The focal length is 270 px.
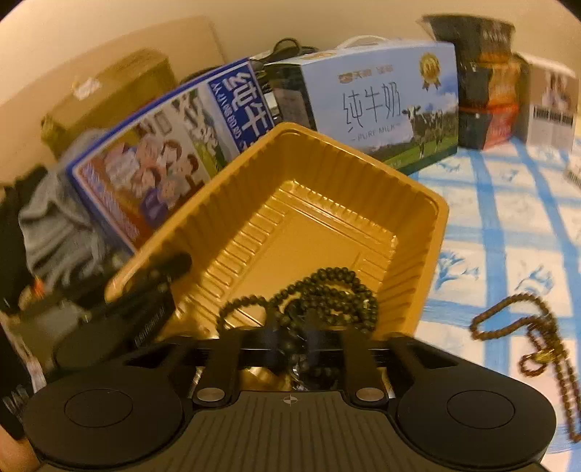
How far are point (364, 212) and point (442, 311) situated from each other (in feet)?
0.48

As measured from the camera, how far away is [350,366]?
2.75 inches

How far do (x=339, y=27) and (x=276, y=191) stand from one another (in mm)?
1002

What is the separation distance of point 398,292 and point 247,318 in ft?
0.46

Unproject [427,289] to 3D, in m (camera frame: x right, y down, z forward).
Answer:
(0.114, 0.031, 0.202)

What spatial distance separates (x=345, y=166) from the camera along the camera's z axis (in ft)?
0.95

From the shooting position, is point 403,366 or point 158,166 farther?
point 158,166

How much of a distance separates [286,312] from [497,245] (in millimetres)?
254

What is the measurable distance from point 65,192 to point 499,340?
51.0cm

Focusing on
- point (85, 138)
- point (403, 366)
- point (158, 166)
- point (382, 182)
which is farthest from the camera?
point (85, 138)

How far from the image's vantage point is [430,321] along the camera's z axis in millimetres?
222

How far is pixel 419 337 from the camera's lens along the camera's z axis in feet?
0.71

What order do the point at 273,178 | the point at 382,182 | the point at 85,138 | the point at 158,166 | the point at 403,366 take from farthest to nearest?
the point at 85,138 > the point at 273,178 > the point at 382,182 > the point at 158,166 > the point at 403,366

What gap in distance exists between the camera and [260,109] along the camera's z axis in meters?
0.35

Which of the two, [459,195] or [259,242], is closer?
[259,242]

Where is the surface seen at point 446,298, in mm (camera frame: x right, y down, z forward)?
(154, 47, 232)

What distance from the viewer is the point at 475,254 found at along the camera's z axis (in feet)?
0.83

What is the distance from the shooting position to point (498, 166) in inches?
13.53

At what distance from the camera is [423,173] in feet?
1.25

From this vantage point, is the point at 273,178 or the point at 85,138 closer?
the point at 273,178

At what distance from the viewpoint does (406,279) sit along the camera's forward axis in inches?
9.01

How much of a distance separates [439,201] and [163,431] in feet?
0.98

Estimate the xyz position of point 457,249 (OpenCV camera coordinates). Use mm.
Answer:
(191, -2, 266)
